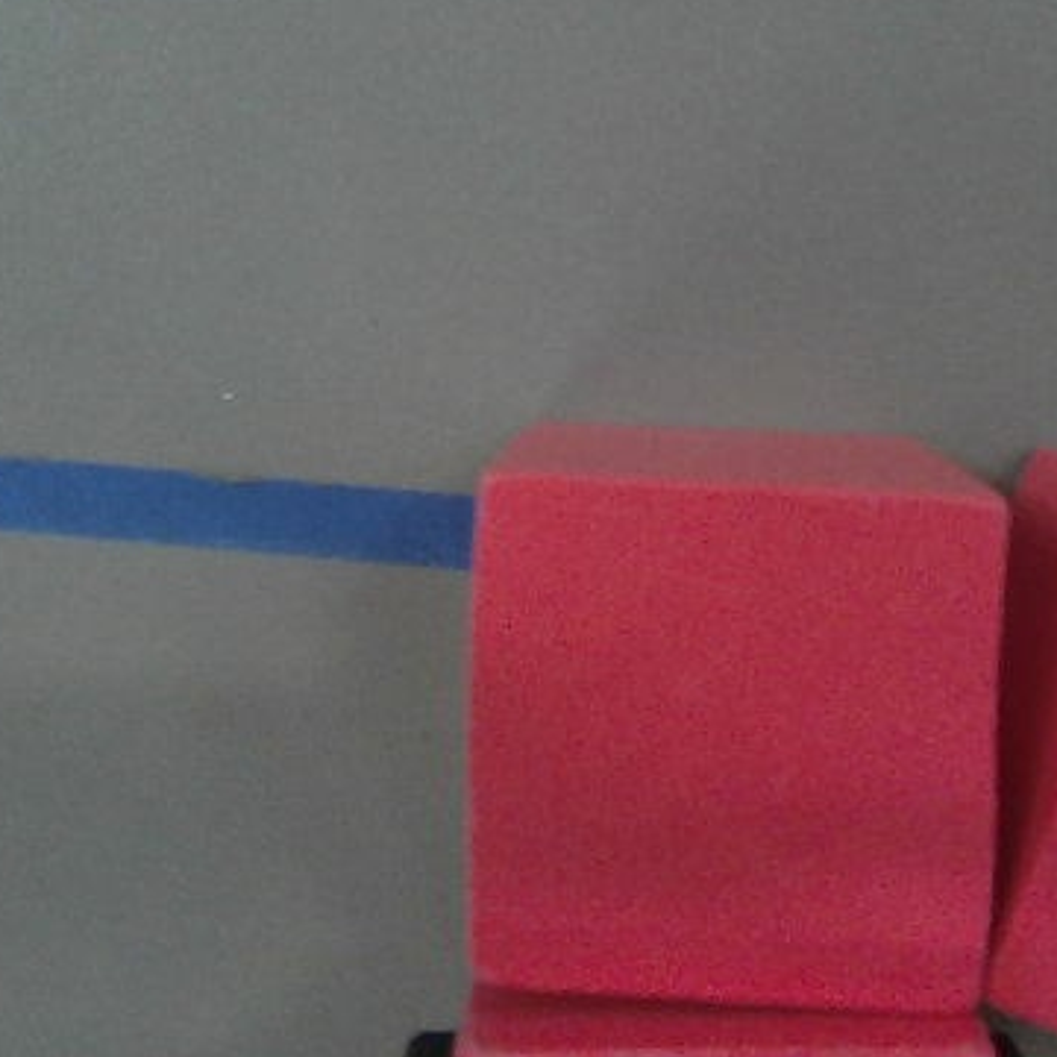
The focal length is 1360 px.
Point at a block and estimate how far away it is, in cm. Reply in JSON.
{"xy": [735, 647], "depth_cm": 13.0}
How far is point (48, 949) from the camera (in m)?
0.186
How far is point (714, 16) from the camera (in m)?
0.175
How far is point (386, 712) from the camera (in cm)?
18.2
